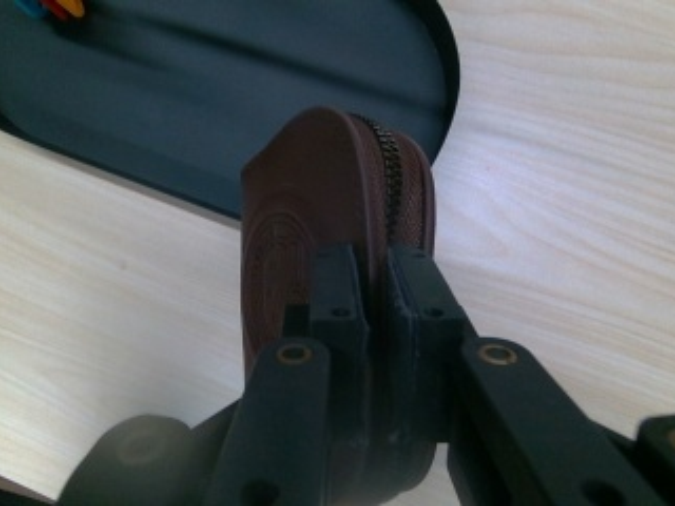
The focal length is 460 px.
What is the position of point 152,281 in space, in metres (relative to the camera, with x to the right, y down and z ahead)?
(-0.109, 0.017, 0.266)

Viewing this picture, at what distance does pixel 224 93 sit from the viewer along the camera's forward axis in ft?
0.850

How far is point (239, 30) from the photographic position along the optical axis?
10.12 inches

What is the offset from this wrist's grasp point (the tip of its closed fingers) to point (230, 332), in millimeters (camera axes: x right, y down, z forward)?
(-68, 38, 152)

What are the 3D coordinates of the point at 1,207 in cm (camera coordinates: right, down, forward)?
(-20.5, -2.8, 27.1)

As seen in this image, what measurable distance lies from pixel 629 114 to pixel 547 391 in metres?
0.245

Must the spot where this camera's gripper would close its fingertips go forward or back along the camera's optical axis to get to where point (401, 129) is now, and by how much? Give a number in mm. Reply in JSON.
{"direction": "forward", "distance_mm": 141}

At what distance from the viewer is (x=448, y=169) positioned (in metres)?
0.256

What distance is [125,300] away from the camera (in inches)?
10.54

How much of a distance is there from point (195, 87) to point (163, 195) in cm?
6.5

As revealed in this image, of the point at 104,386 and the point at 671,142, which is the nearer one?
the point at 671,142

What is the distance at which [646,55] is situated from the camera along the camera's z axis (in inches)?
9.77

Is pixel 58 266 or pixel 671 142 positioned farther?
pixel 58 266

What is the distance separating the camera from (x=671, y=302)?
252 millimetres

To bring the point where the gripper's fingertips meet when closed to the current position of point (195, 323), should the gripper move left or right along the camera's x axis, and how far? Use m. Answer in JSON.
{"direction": "left", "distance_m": 0.089}

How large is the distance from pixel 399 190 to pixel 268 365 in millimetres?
74

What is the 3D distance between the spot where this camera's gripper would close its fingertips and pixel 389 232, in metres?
0.018

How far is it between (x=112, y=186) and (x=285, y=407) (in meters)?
0.249

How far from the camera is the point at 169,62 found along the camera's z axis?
0.855 feet

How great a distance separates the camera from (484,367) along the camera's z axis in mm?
69

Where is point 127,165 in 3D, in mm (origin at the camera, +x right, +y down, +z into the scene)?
(-123, -51, 264)

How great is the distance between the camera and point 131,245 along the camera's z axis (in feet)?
0.875

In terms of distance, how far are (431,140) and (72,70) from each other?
8.40 inches
